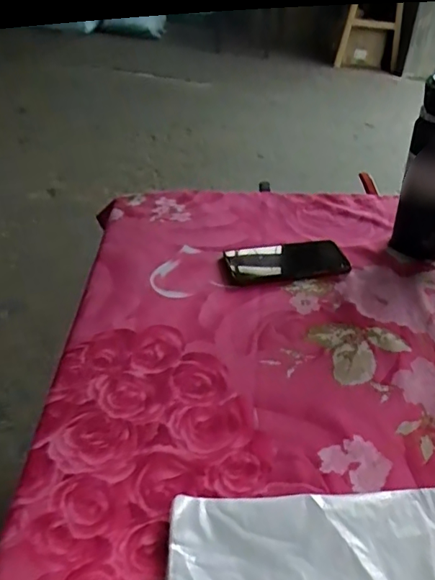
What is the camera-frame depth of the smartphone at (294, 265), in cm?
70.4
